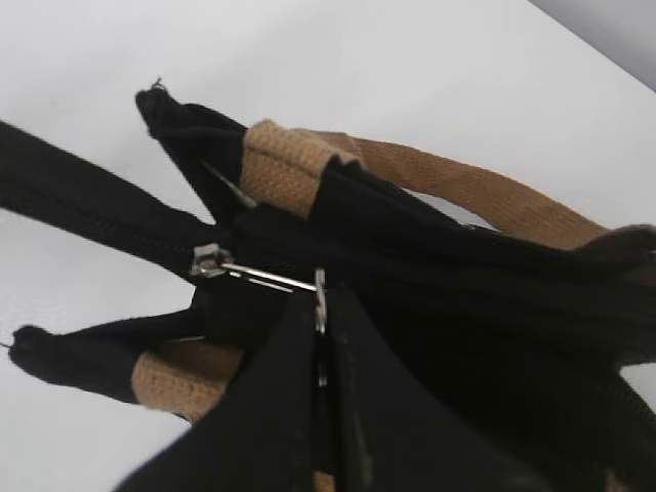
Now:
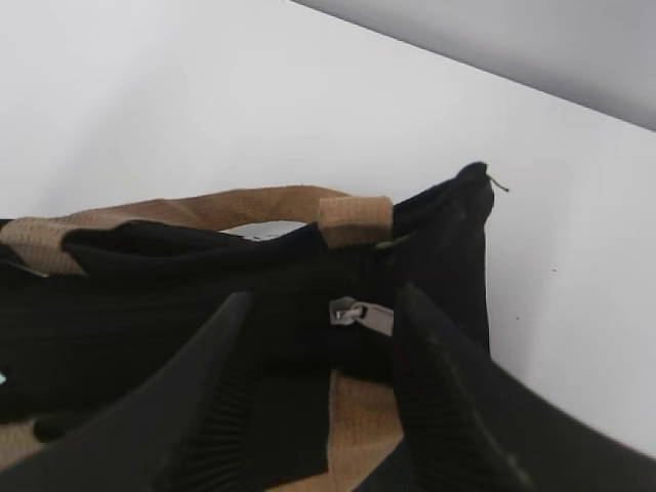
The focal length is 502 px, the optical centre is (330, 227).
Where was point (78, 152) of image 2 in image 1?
[240, 60]
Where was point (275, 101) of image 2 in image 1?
[455, 68]
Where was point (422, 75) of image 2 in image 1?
[625, 87]
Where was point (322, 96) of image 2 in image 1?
[508, 77]
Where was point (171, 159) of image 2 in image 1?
[332, 96]
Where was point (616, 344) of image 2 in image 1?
out of view
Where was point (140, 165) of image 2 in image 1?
[299, 93]
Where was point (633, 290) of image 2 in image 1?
out of view
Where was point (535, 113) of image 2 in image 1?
out of view
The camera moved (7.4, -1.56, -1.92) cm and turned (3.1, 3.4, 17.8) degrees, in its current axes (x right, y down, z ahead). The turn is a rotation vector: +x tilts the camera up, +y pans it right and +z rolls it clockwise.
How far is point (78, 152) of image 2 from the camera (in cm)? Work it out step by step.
Same point in image 1: (240, 60)
Lens distortion: small
With the camera's turn undone = (240, 60) rotated by (-3.1, -3.4, -17.8) degrees = (168, 127)
Shift in x = 168 − 78 = 90 px
Pixels from centre = 168 − 330 = -162 px
Depth = (focal length × move right − pixels from centre × move ahead) / shift = (502 × 7.4 − (-162) × (-1.92)) / 90 = (3714.8 − 311.04) / 90 = 3403.76 / 90 = 37.8 cm
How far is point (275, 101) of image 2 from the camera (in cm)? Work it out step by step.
Same point in image 1: (455, 68)
Lens distortion: small
With the camera's turn undone = (455, 68) rotated by (-3.1, -3.4, -17.8) degrees = (374, 73)
Shift in x = 374 − 275 = 99 px
Pixels from centre = 374 − 330 = 44 px
Depth = (focal length × move right − pixels from centre × move ahead) / shift = (502 × 7.4 − 44 × (-1.92)) / 99 = (3714.8 − (-84.48)) / 99 = 3799.28 / 99 = 38.4 cm
